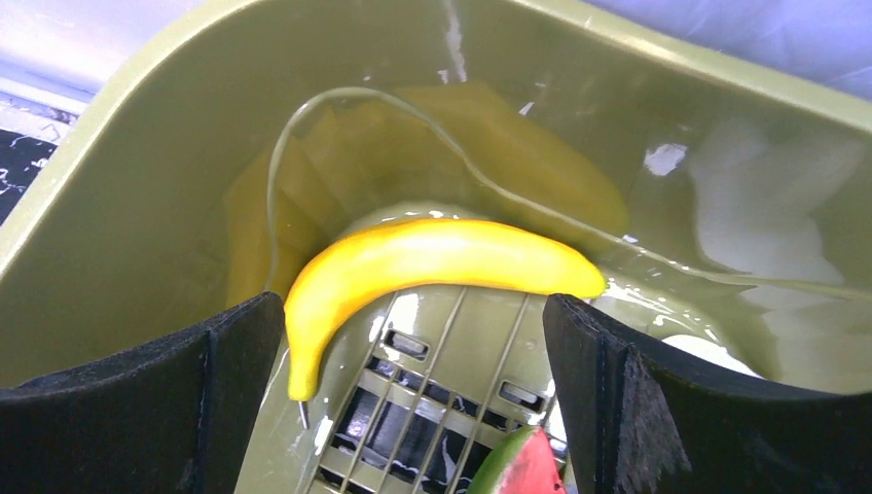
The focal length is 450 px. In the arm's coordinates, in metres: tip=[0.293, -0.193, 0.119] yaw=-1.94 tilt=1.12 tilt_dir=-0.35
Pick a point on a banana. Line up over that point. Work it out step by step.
Banana: pixel (412, 252)
Going straight down, the gripper lands at: (424, 325)
Gap right in the picture ≈ -0.003 m
Gap up in the picture ≈ 0.029 m
Picture right, in the arm's axes = (cos(yaw), sin(yaw)) = (cos(-1.94), sin(-1.94)) = (-0.361, -0.933)
Picture up, in the arm's axes = (-sin(yaw), cos(yaw)) = (0.933, -0.361)
Move = gap right * picture right + gap up * picture up = -0.003 * (-0.361, -0.933) + 0.029 * (0.933, -0.361) = (0.028, -0.008) m
Goal = tip + move = (0.293, -0.193) + (0.028, -0.008) = (0.321, -0.201) m
Length of the move = sqrt(0.028^2 + (-0.008)^2) = 0.029 m
Lined up already (within 0.02 m)? 0.029 >= 0.02, so no
